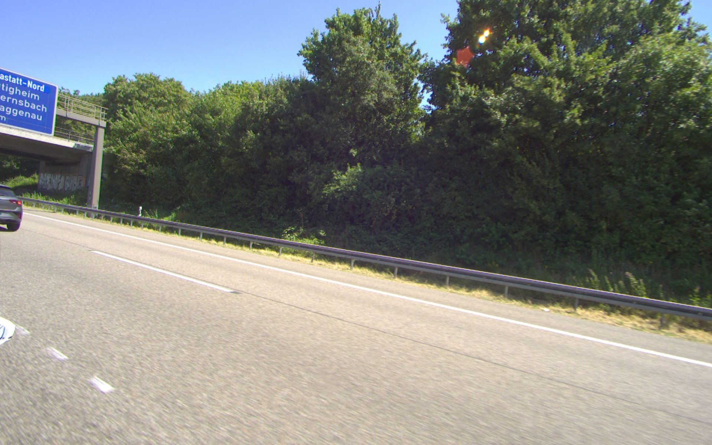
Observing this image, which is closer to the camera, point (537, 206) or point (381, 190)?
point (537, 206)

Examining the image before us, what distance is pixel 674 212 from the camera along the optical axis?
41.7 ft

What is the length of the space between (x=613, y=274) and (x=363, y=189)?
1159 centimetres

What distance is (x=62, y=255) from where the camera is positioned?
30.6 feet

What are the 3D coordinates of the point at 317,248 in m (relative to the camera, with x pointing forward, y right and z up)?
(15.56, -1.69, -0.66)

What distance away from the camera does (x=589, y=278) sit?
12.3 metres

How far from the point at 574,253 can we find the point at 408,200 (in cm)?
770

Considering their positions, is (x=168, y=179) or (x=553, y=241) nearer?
(x=553, y=241)

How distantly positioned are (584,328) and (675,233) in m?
7.52

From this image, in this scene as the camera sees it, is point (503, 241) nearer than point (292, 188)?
Yes

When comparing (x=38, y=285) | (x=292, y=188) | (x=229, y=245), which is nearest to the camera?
(x=38, y=285)

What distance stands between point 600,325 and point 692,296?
15.8 ft

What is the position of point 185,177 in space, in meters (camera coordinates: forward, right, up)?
(28.15, -13.21, 4.09)

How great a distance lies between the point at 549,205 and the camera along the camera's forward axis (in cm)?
1468

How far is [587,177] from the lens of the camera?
14.3m

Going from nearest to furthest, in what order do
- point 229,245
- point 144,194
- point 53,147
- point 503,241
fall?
point 503,241
point 229,245
point 144,194
point 53,147

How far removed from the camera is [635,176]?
45.4 ft

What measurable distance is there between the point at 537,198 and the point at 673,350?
30.5 ft

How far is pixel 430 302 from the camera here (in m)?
9.36

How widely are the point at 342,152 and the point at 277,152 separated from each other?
4155 mm

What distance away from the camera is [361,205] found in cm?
1987

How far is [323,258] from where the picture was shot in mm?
17991

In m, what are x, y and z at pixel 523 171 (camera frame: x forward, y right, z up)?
(15.80, 7.15, 2.55)
